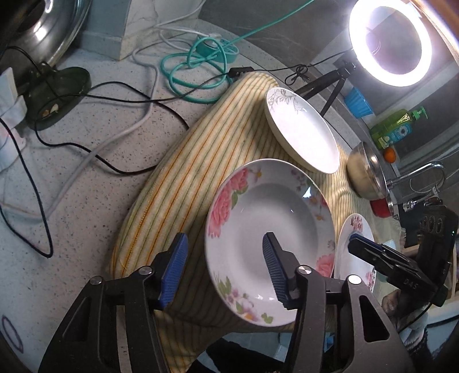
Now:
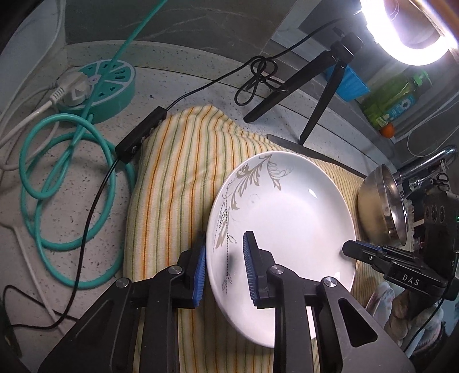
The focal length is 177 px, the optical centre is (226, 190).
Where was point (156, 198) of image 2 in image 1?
[247, 84]
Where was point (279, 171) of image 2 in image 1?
[298, 106]
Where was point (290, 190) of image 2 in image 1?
[302, 117]
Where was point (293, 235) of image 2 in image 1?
[300, 132]
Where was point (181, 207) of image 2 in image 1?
[254, 92]
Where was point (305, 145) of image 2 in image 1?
hidden
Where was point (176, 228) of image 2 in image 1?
[251, 95]
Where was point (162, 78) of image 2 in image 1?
[248, 62]
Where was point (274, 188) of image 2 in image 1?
[294, 111]
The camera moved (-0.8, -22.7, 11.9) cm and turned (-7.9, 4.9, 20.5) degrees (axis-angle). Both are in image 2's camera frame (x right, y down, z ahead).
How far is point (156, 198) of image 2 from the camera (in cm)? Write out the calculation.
Same point in image 1: (247, 84)
Lens distortion: too large to triangulate
Depth by eye ≈ 12.4 cm
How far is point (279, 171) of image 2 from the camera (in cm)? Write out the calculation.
Same point in image 1: (298, 106)
Lens distortion: too large to triangulate
Depth by eye ≈ 16.6 cm
